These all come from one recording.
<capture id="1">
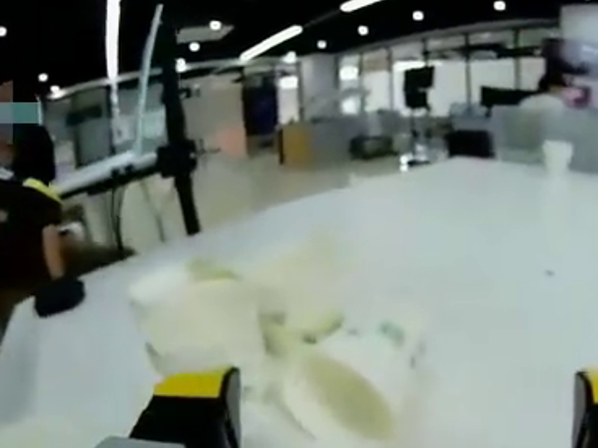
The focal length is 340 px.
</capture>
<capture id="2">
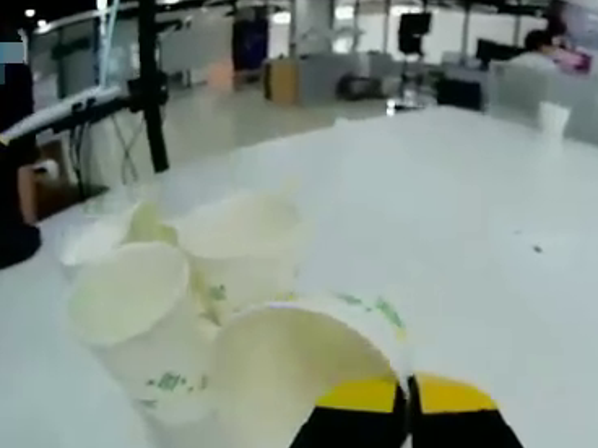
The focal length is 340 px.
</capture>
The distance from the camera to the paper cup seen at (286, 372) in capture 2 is 12.1 cm.
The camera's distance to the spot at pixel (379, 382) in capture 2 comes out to 10.1 cm.
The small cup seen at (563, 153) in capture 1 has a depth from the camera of 61.4 cm.
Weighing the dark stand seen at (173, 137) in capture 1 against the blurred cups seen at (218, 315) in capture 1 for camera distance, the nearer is the blurred cups.
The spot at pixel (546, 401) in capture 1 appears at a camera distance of 15.7 cm.
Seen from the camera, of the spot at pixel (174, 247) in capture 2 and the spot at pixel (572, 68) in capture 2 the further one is the spot at pixel (572, 68) in capture 2.
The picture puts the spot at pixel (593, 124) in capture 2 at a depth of 62.5 cm.
